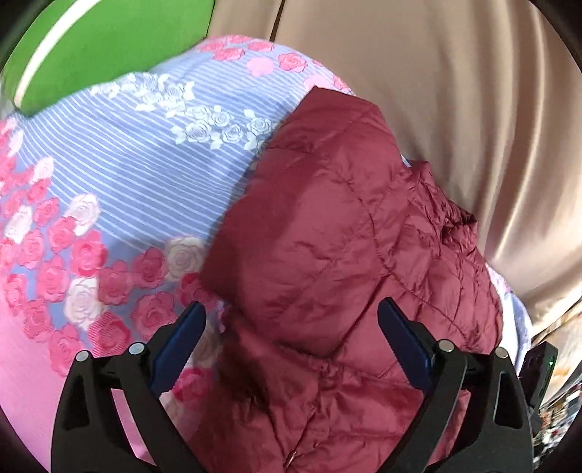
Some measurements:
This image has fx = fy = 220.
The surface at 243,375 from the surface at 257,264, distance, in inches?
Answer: 3.1
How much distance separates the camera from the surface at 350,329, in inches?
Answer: 6.4
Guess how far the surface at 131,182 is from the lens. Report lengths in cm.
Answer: 15.2
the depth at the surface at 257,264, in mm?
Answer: 142
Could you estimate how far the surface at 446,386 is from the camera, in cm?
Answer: 4.4
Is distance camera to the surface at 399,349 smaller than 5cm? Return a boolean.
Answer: False
